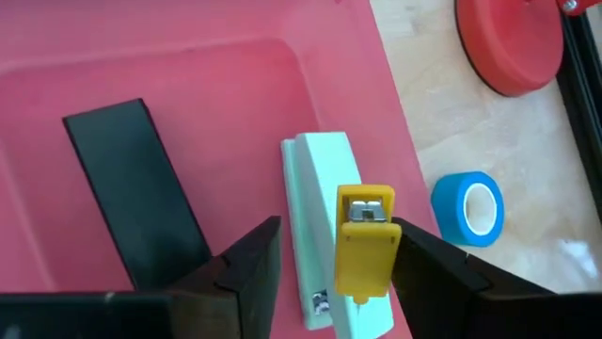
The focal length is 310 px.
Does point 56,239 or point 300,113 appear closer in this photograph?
point 56,239

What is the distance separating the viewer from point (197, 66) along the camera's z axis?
0.181 meters

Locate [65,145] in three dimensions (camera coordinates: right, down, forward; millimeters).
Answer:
(-119, -14, 150)

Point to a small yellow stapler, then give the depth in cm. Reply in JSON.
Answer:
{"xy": [363, 234], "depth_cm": 8.9}

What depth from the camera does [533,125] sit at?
337 millimetres

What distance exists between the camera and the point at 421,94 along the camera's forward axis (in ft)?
0.862

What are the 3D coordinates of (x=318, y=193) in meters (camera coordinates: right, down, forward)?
(0.008, 0.011, 0.166)

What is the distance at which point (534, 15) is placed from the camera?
0.301 metres

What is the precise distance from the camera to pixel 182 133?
17.5cm

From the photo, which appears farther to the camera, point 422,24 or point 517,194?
point 517,194

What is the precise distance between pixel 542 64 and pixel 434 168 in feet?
0.551

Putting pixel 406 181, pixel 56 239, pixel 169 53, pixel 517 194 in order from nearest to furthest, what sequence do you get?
pixel 56 239
pixel 169 53
pixel 406 181
pixel 517 194

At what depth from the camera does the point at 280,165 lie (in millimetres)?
198

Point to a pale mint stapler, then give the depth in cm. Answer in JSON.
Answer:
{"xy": [310, 207], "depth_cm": 17.4}

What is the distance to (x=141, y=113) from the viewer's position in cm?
13.2

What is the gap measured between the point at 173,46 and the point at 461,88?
252 mm

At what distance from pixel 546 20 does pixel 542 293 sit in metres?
0.373

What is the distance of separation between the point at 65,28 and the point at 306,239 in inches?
6.50

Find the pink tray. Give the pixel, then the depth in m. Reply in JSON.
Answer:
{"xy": [141, 56], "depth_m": 0.169}

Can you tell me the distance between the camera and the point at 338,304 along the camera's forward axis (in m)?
0.160

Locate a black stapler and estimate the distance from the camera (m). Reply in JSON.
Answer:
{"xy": [136, 188], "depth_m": 0.121}
